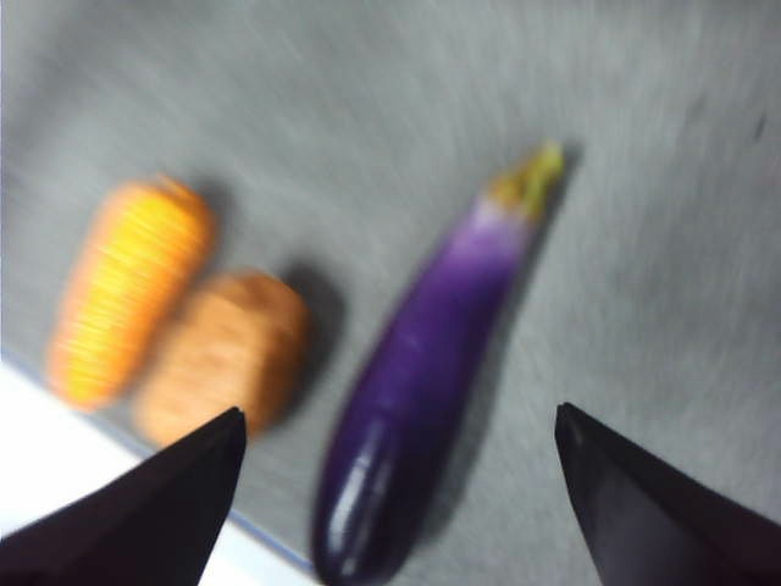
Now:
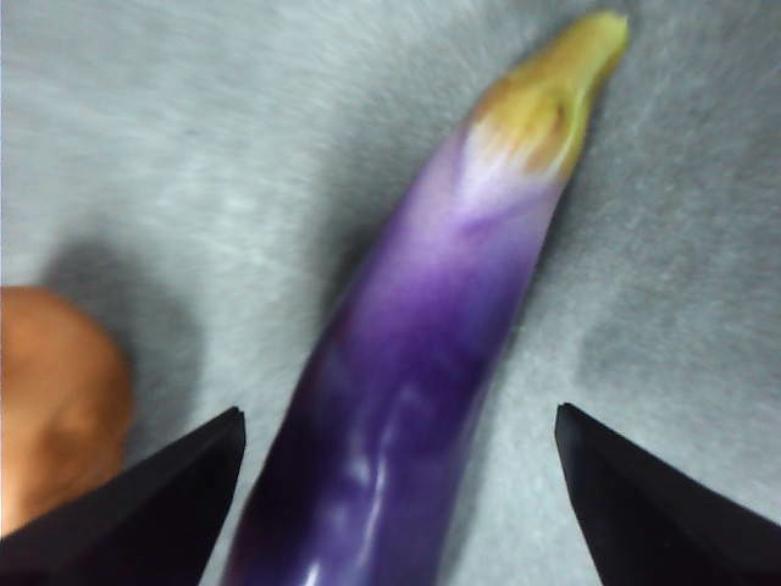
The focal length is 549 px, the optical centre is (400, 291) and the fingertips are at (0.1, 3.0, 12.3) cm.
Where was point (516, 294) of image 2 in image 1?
[507, 282]
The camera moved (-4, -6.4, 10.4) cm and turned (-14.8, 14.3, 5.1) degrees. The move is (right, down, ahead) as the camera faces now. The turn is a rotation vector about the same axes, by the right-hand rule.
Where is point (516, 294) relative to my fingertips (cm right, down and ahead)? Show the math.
Match in image 1: (507, 282)
Lens distortion: small
With the camera's turn undone = (507, 282) rotated by (14.8, -14.3, -5.1) degrees = (362, 133)
Parallax in y = 133 − 294 = -161 px
Pixels from centre = 133 − 291 = -158 px
Depth = (focal length × move down − pixels from centre × move ahead) ÷ parallax = (549 × (-6.4) − (-158) × 10.4) ÷ (-161) = (-3513.6 − (-1643.2)) ÷ (-161) = -1870.4 ÷ (-161) = 11.6 cm
Right of the camera = (x − centre x) × depth ÷ focal length = (516 − 400) × 11.6 ÷ 549 = 2.5 cm
Down from the camera = (y − centre y) × depth ÷ focal length = (294 − 291) × 11.6 ÷ 549 = 0.1 cm
From the fingertips = (right, down, depth) − fingertips = (2.5, 0.1, 11.6) − (0.1, 3.0, 12.3) = (2.4, -2.9, -0.7) cm
Between the fingers? no
